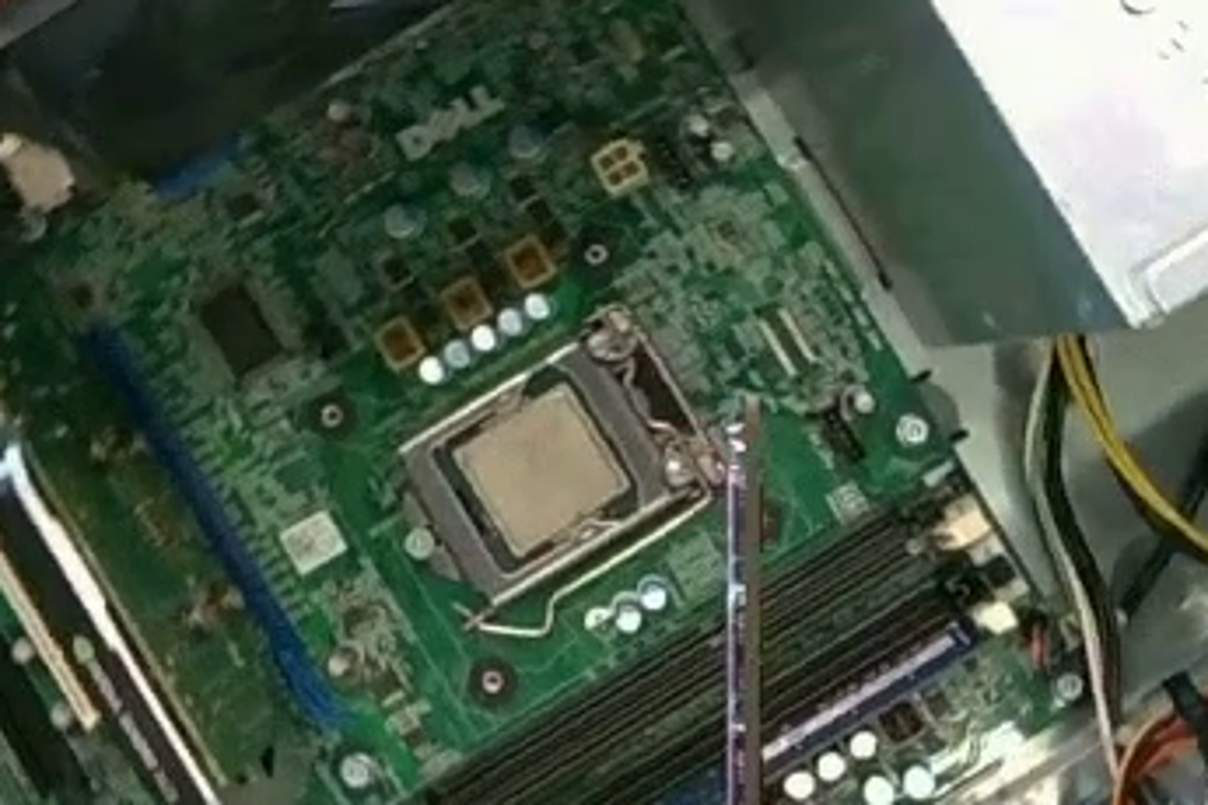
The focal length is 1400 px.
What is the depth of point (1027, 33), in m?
0.198
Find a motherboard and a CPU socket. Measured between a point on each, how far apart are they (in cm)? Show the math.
Motherboard: pixel (264, 488), depth ≈ 33.5 cm
CPU socket: pixel (561, 467), depth ≈ 33.0 cm
Offset across the image ≈ 7.2 cm
Depth offset = 33.5 - 33.0 = 0.5 cm
Straight-line distance = sqrt(offset across the image^2 + depth offset^2) = sqrt(7.2^2 + 0.5^2) = 7.2 cm
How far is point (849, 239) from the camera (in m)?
0.343
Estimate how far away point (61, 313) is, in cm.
31.9
